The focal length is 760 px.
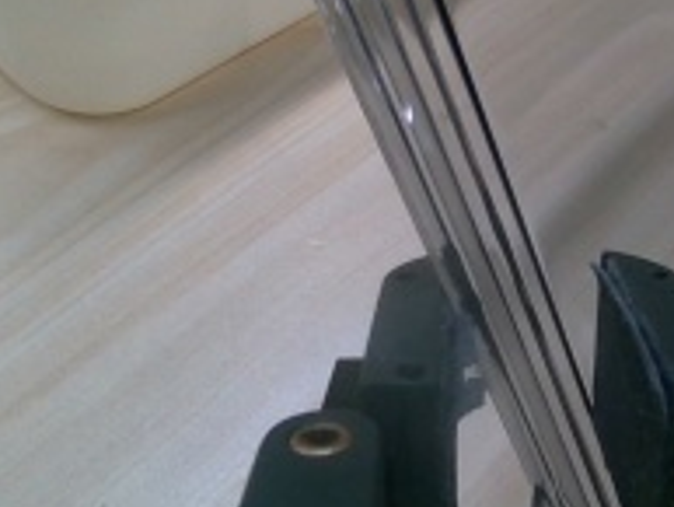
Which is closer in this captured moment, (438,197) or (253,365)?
(438,197)

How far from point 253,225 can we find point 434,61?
136 mm

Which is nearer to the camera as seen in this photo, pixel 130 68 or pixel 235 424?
pixel 235 424

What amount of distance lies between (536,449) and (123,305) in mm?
125

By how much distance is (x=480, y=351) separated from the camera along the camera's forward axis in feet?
0.275

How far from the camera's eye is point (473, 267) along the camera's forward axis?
0.079 m

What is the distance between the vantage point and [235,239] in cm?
20.1

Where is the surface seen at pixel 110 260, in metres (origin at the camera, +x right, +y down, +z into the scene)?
(-0.054, 0.002, 0.196)

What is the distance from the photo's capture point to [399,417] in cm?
7.2

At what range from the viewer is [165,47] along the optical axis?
20.9 cm

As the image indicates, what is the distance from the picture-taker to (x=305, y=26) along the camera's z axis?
24.9cm

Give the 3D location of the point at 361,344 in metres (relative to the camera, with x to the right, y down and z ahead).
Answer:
(0.007, 0.022, 0.186)

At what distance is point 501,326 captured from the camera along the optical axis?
8.2 cm

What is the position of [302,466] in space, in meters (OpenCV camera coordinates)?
(-0.003, 0.018, 0.063)

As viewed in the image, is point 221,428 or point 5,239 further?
point 5,239

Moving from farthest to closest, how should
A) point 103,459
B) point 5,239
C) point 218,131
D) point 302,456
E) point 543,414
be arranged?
point 218,131 → point 5,239 → point 103,459 → point 543,414 → point 302,456

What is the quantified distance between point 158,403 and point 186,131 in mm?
82

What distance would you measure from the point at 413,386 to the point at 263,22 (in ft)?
0.596

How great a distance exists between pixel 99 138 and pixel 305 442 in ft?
0.556

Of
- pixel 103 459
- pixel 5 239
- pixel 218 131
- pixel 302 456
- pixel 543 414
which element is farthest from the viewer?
pixel 218 131

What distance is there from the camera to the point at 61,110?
0.220 meters

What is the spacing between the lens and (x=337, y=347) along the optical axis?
0.185 meters

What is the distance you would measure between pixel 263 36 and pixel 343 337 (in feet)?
0.336
